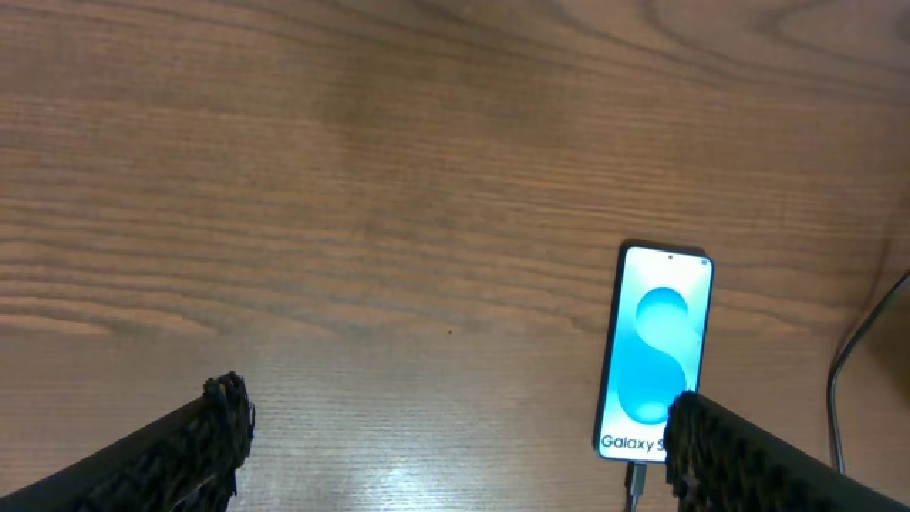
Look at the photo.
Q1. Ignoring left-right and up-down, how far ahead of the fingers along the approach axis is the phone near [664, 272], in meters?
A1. 0.232

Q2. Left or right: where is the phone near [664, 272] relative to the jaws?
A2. right

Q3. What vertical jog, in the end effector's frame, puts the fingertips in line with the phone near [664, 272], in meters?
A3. 0.089 down

